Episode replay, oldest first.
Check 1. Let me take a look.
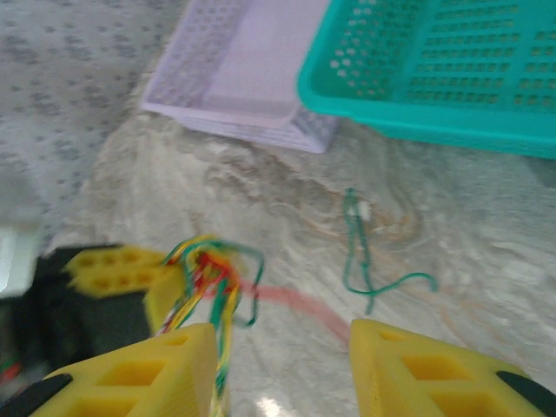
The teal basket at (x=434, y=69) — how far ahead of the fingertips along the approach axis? Approximately 27.7 cm
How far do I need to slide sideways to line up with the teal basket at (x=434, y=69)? 14.8 cm to the right
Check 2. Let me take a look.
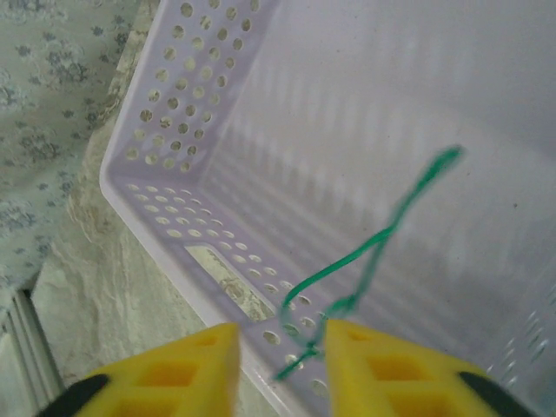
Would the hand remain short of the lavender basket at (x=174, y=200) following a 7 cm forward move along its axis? Yep
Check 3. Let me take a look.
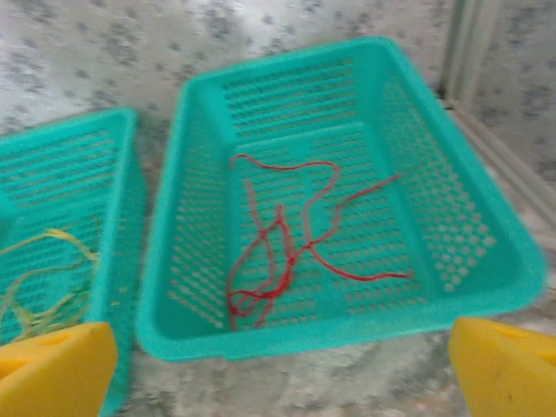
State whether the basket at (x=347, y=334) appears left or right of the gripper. Right
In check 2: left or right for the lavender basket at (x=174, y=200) Left
